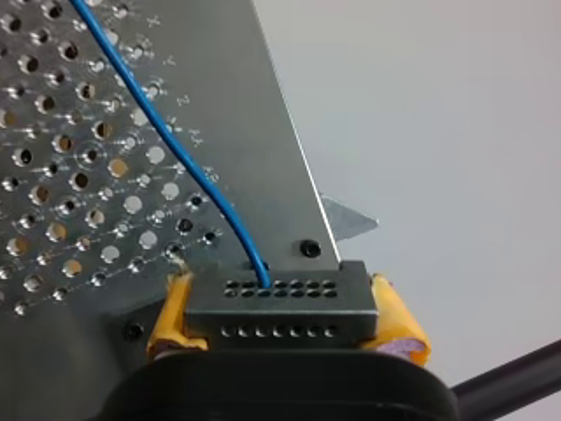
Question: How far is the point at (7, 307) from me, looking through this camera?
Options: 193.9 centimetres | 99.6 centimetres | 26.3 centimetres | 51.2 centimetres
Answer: 26.3 centimetres

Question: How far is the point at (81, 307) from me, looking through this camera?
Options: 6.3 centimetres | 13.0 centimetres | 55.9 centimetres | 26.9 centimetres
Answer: 26.9 centimetres

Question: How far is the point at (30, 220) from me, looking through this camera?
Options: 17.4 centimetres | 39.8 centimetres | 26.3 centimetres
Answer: 26.3 centimetres

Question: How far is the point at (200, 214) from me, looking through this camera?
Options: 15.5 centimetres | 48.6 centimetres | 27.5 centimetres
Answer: 27.5 centimetres

